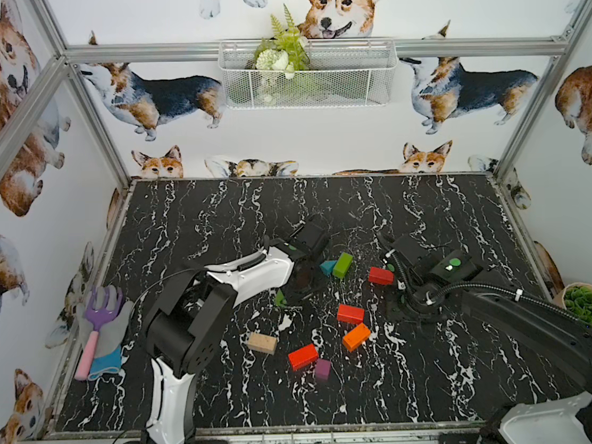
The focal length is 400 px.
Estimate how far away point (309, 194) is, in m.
1.202
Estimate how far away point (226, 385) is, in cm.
84.8
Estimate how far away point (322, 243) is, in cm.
80.4
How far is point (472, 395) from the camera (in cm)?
83.3
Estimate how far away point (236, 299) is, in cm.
53.5
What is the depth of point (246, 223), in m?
1.132
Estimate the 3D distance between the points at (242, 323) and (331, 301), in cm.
22.0
